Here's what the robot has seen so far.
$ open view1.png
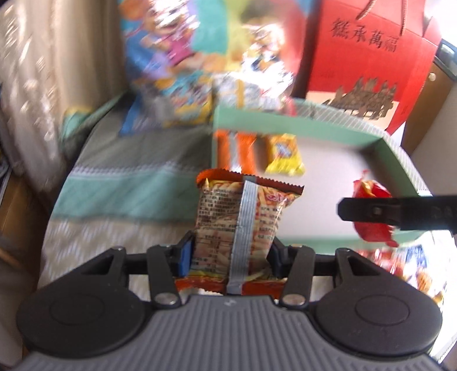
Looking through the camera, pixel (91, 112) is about 16.2 inches away.
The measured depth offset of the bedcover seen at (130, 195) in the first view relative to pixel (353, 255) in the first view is 7.5 inches.
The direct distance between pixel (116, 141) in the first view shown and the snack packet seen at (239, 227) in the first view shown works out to 12.9 inches.
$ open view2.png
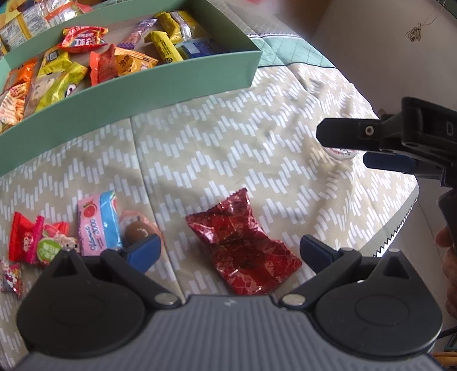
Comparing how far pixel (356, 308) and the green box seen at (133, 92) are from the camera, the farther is the green box seen at (133, 92).
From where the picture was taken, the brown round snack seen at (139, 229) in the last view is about 6.4 inches away.
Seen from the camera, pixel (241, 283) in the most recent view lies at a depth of 6.3 inches.
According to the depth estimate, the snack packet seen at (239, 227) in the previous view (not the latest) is 5.0 inches from the camera.
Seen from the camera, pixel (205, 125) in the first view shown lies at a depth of 15.7 inches.
